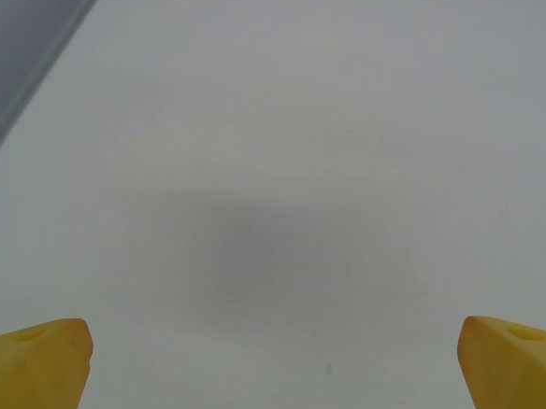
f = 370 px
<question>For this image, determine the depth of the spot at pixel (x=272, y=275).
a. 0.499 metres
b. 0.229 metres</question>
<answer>b</answer>
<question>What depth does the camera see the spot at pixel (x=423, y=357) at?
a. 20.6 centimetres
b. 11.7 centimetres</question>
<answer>a</answer>
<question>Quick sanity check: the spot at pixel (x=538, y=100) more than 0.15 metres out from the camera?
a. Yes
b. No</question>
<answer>a</answer>
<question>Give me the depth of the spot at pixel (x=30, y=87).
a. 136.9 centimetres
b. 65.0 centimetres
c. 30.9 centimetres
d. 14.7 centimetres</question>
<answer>c</answer>
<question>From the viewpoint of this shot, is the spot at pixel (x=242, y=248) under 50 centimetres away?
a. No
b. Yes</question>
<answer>b</answer>
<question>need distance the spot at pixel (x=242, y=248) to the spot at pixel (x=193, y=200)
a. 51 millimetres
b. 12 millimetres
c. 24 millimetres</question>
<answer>a</answer>
